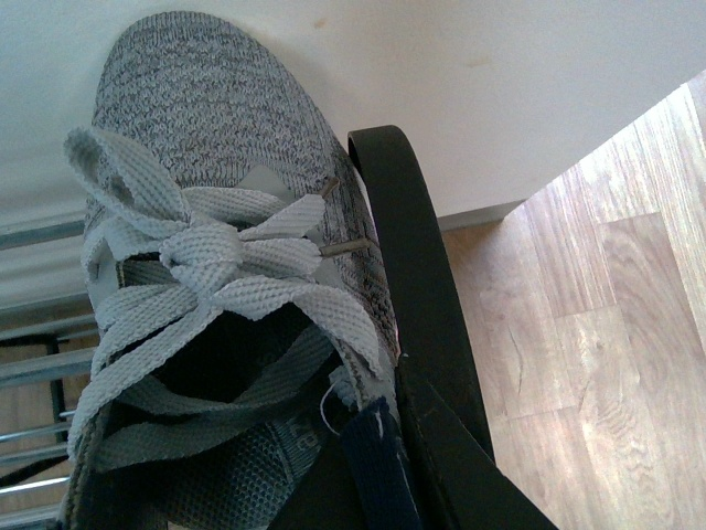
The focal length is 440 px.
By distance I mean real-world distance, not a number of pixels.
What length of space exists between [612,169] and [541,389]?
0.371 m

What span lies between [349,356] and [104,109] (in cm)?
11.2

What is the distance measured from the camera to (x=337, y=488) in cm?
6.2

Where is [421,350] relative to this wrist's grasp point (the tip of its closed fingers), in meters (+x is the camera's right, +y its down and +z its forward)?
(0.008, -0.003, 0.004)

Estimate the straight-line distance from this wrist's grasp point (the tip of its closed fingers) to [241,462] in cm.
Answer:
4.6

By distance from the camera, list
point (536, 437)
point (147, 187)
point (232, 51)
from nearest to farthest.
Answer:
point (147, 187), point (232, 51), point (536, 437)

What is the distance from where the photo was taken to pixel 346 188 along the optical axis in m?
0.129

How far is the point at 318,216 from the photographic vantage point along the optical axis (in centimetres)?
10.3

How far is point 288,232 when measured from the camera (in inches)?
3.69

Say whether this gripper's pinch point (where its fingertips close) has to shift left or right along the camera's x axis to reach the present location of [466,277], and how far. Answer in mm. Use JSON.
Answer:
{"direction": "right", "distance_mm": 167}

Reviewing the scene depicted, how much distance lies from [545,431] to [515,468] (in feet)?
0.233

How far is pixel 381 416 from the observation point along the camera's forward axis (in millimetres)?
74

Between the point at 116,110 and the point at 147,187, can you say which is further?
the point at 116,110

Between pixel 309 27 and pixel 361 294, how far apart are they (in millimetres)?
119

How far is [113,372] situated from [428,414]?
2.19 inches

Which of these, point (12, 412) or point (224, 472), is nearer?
point (224, 472)

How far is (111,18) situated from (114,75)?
2.7 centimetres

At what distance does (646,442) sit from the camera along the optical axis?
2.156 feet

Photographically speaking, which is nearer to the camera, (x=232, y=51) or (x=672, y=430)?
(x=232, y=51)

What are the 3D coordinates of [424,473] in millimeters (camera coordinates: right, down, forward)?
(12, 33, 71)

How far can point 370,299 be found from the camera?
0.109 metres

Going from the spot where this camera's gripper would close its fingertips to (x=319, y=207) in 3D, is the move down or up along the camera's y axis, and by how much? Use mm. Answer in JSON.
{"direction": "up", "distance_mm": 38}

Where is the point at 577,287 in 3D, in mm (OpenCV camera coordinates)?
(346, 27, 674)

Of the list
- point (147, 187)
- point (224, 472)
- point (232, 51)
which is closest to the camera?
point (147, 187)

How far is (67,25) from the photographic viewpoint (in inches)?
5.83

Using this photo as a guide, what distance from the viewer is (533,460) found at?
2.126 feet

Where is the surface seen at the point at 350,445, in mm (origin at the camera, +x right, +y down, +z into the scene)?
(0, 28, 69)
